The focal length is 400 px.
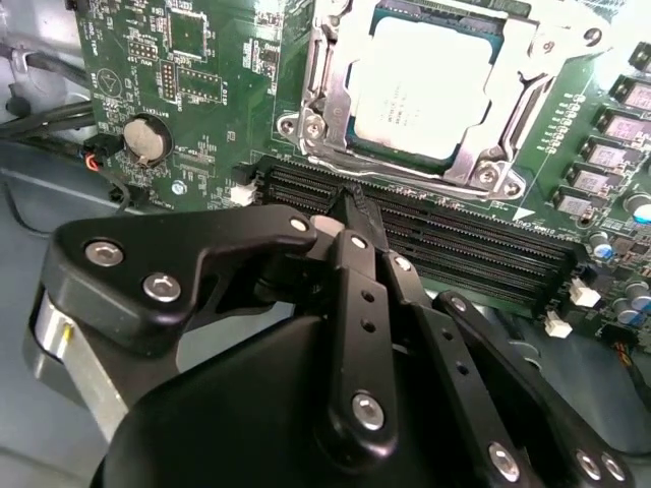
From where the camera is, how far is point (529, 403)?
94 mm

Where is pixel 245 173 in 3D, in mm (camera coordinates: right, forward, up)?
(-33, 170, 28)

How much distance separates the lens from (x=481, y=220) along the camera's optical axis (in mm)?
171

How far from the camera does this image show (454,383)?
0.080 m

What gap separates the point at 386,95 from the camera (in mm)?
146

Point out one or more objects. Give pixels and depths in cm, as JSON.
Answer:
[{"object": "motherboard", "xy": [182, 112], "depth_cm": 18.0}, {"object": "cpu", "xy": [433, 87], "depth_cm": 14.0}]

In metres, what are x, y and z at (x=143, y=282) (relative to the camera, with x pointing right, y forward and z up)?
(-0.033, 0.073, -0.007)

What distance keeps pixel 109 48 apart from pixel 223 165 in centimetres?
6.8

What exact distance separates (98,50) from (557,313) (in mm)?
232

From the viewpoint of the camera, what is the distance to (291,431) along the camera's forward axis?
6.4 cm

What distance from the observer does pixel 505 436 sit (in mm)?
73

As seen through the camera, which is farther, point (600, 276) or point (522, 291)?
point (522, 291)

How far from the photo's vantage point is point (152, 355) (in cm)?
7.3

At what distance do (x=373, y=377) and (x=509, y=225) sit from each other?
0.125 m

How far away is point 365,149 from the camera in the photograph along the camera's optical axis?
0.163 meters

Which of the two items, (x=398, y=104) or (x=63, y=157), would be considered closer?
(x=398, y=104)

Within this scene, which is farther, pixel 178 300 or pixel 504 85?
pixel 504 85
